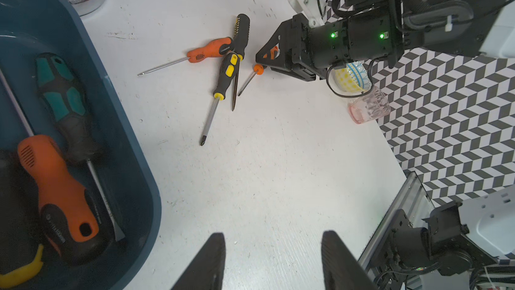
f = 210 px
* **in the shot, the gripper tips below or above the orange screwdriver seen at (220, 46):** below
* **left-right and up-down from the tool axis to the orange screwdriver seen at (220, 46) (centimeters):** 6.7 left, then 3.2 up
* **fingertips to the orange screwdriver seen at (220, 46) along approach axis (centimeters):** 28.7
